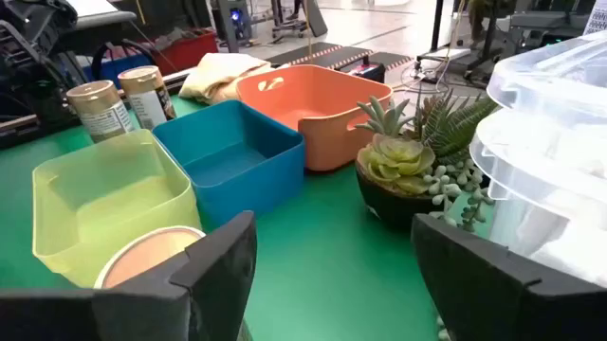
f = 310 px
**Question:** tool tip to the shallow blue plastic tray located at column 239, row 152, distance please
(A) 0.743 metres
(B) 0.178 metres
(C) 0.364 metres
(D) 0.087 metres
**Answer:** C

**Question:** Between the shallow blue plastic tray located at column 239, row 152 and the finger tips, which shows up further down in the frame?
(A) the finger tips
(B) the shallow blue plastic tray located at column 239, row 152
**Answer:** A

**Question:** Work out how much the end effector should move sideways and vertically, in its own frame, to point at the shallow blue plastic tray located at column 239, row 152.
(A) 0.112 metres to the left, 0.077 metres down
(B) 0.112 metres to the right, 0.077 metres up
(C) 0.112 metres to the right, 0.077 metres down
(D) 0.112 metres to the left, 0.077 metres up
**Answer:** A

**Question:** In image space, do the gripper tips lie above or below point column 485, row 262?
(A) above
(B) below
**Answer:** A

